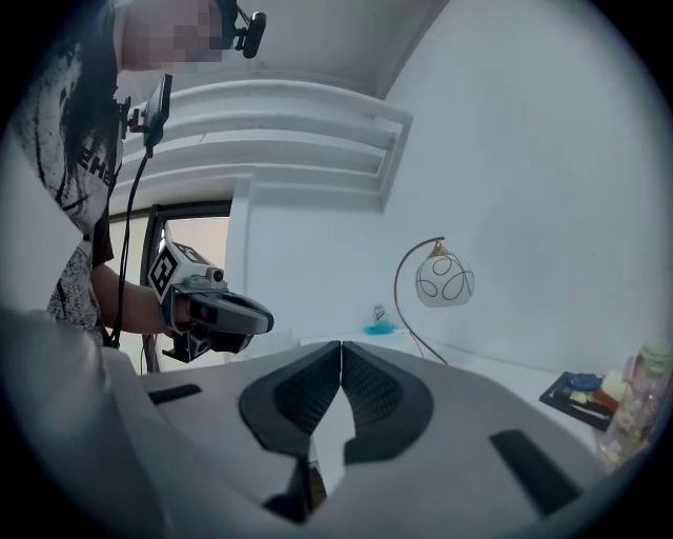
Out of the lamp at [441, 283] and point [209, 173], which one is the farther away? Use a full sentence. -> In terms of distance to the camera, between the lamp at [441, 283] and point [209, 173] the larger belongs to point [209, 173].
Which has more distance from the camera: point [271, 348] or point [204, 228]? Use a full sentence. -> Depth comparison of point [204, 228] and point [271, 348]: the farther is point [204, 228].
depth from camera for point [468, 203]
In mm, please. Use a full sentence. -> Relative to the camera, point [468, 203] sits at a depth of 480 mm.
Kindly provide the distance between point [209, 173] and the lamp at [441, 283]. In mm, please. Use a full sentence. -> Measured in 3D, the distance from point [209, 173] to the lamp at [441, 283] is 1332 mm.
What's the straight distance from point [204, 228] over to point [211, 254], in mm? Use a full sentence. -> Going straight from point [204, 228] to point [211, 254] covers 220 mm.
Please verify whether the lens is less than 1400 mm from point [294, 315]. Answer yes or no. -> yes
